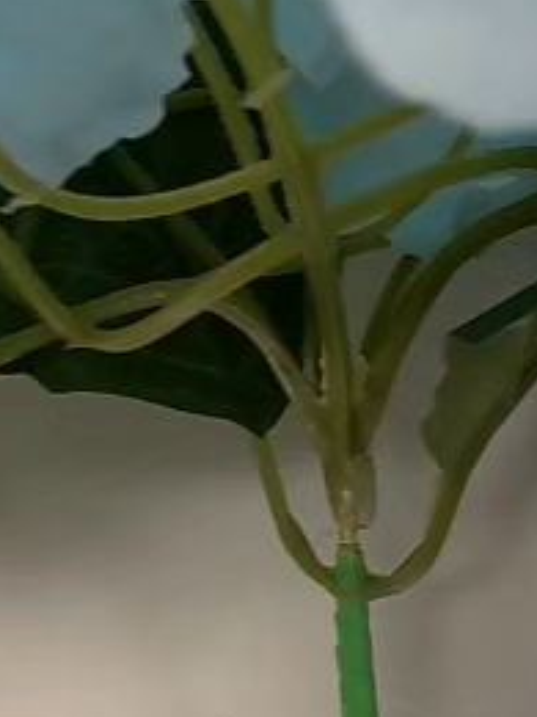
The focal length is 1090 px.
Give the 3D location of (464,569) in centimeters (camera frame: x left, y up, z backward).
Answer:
(-2.6, -2.8, -14.6)

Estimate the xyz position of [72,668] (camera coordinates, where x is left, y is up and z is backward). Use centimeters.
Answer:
(2.6, -4.2, -14.2)

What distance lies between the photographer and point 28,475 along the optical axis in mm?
139

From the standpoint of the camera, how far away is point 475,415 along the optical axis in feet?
0.470

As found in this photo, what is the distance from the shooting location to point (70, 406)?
0.457 ft

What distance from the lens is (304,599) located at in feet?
0.474

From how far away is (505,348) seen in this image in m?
0.141

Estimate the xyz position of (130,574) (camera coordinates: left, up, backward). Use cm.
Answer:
(1.8, -2.9, -14.2)

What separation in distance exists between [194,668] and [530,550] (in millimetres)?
48

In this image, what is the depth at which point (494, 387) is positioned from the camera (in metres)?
0.143

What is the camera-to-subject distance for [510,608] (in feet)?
0.483

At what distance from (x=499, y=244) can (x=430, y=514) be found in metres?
0.036

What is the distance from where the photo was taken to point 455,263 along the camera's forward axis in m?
0.138

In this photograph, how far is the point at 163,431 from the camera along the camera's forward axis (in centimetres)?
14.1

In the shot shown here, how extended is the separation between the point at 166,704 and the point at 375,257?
0.066m
